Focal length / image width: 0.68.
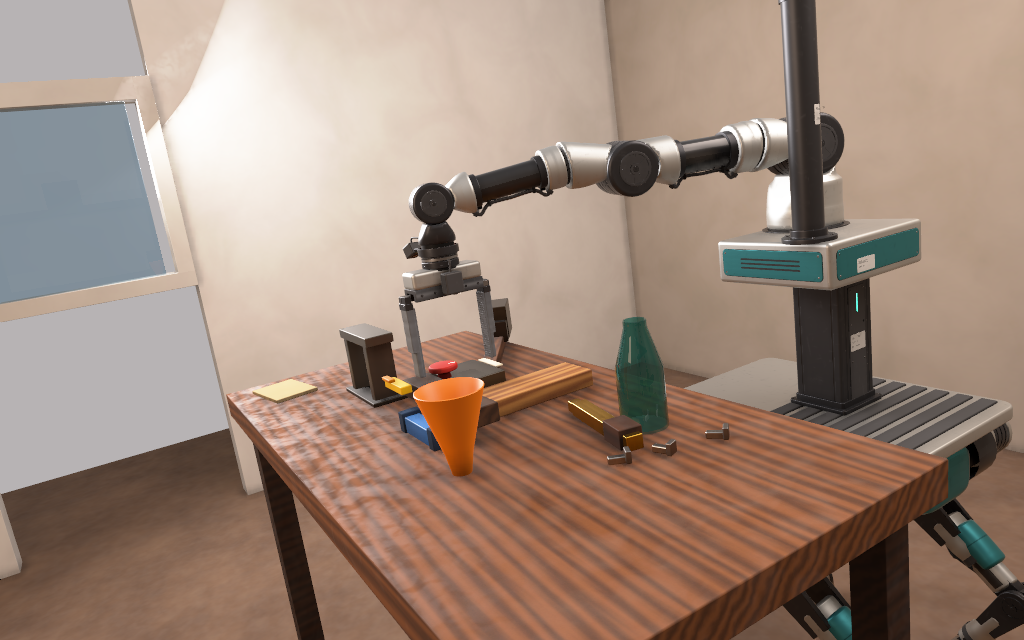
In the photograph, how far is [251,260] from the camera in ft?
9.264

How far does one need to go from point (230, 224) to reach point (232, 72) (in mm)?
584

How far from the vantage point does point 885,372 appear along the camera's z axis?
8.952ft

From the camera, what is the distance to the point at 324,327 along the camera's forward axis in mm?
3010

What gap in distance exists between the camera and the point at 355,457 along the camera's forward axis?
1.065 metres

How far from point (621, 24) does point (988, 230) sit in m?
1.977

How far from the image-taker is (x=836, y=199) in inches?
50.85

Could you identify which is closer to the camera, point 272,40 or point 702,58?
point 272,40

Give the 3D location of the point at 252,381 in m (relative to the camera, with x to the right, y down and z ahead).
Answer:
(-1.067, 0.253, 2.878)

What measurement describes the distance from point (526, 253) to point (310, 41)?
4.481 feet

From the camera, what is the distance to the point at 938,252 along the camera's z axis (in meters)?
2.455

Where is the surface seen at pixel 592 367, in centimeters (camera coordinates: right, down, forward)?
(15.5, 9.2, 134.9)

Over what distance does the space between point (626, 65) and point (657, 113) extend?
324 millimetres

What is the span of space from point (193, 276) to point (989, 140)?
282.5 centimetres

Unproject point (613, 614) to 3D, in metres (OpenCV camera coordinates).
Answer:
(0.090, 0.260, 0.618)

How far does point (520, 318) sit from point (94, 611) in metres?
2.109

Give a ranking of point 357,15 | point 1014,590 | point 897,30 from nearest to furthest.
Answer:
point 1014,590 → point 897,30 → point 357,15

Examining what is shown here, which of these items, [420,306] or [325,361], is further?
[420,306]

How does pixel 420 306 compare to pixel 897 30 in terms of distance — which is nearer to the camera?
pixel 897 30

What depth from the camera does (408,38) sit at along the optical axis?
3062 mm

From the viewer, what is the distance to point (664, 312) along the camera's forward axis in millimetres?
3726

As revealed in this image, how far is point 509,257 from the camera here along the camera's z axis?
11.332ft

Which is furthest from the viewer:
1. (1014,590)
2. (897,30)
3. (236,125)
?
(236,125)
